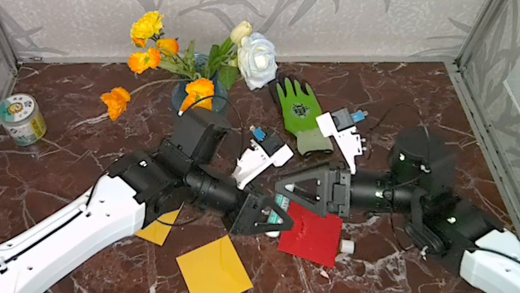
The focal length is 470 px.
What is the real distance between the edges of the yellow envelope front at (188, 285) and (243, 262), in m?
0.11
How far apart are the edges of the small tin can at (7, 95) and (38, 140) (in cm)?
11.9
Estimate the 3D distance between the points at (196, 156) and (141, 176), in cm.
8.4
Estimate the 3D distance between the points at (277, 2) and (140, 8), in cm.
33.4
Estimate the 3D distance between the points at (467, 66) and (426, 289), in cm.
64.6
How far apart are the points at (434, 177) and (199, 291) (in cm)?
49.2
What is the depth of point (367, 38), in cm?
123.1
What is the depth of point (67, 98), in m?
1.16
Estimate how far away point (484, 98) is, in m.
1.20
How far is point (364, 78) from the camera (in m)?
1.20
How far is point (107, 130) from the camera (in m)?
1.10
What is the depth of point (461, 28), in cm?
120.2
